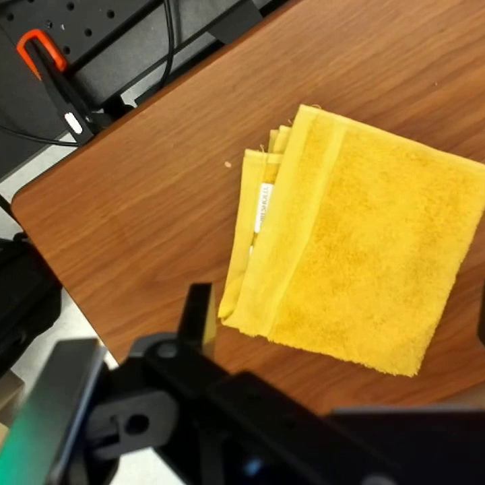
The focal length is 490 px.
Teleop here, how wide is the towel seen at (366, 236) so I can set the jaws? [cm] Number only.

18.4

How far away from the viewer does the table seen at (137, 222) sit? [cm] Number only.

43.2

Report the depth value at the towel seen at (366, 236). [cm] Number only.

39.5

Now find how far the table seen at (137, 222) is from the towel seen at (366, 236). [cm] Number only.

19.6

